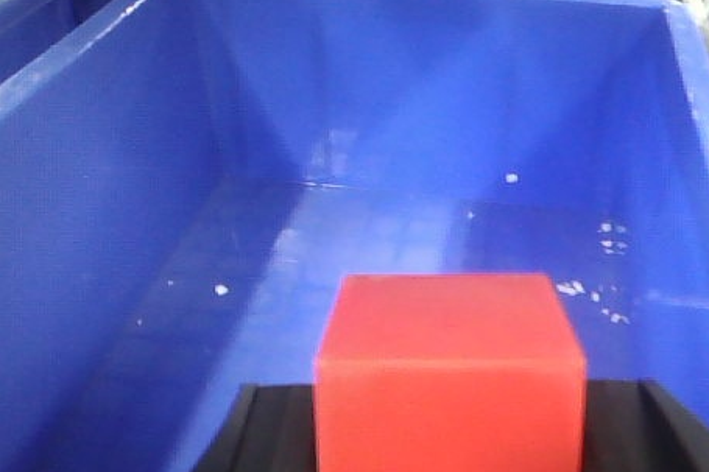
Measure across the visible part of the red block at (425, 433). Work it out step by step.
True size ~ 3.4 cm
Edges: (315, 433), (583, 433)
Size in pixels = 583 - 315 = 268 px
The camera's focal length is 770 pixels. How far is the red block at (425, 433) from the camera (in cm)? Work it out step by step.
Distance from the camera = focal length * true size / size in pixels = 770 * 3.4 / 268 = 9.8 cm
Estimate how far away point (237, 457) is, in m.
0.10
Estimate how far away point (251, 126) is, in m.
0.59
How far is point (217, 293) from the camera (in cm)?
50.8
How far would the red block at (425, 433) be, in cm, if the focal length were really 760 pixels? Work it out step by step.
Distance from the camera = focal length * true size / size in pixels = 760 * 3.4 / 268 = 9.6 cm
